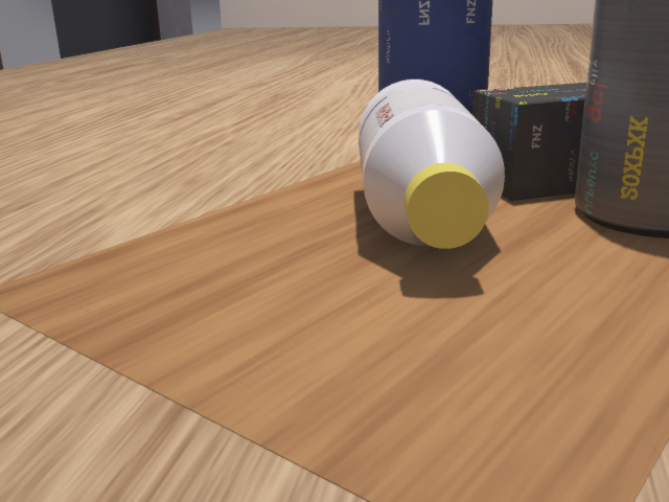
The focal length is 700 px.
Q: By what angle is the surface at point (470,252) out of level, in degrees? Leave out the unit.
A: 0
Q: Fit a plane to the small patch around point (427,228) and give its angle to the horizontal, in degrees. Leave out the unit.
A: 90
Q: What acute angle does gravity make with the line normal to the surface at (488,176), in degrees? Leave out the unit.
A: 78
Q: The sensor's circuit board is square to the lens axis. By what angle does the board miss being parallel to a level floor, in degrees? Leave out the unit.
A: 69
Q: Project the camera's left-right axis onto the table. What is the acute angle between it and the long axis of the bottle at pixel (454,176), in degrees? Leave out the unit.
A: 90
